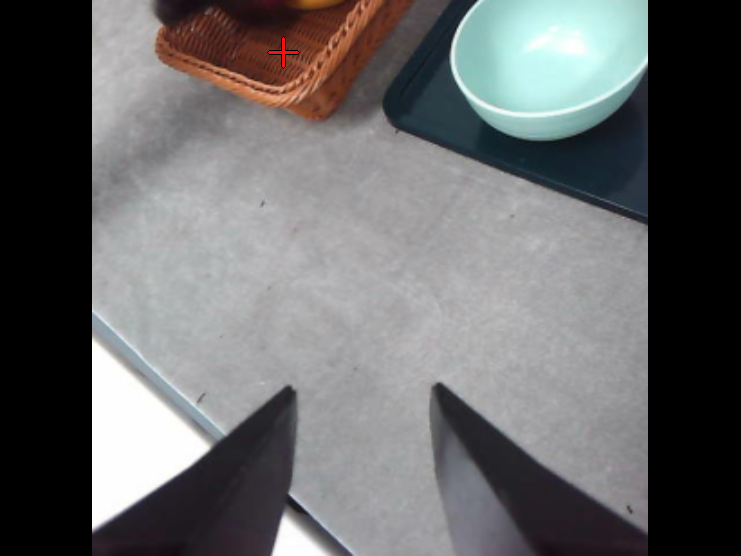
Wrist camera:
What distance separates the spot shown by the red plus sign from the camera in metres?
Its depth is about 0.475 m.
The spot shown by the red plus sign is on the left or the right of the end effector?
For the spot shown by the red plus sign, it's left.
